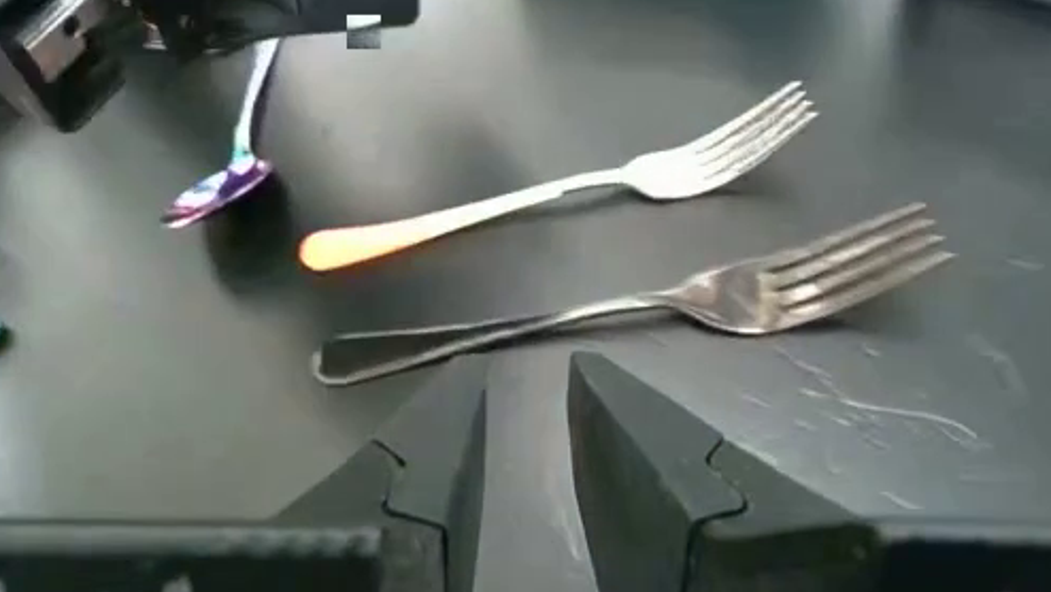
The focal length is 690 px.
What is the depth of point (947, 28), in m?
0.229
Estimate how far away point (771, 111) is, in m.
0.220
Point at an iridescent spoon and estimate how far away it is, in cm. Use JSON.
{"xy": [224, 186], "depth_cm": 26.9}
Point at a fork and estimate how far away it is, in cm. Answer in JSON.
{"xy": [669, 175], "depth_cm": 22.5}
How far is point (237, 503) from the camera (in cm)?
20.0
